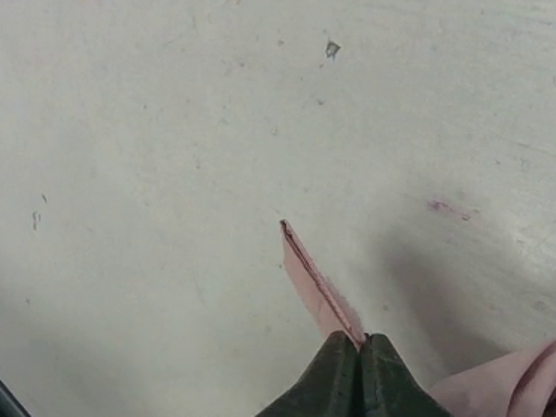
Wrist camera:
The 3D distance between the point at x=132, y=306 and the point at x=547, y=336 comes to 177 mm.
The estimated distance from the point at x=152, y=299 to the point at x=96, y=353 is 57 mm.
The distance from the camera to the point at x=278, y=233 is 202 mm.
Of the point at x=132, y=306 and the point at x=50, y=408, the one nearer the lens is the point at x=132, y=306.
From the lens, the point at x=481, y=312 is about 150 mm away.
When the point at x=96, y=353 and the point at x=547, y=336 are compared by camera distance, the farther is the point at x=96, y=353.
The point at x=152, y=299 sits 257 mm from the camera.
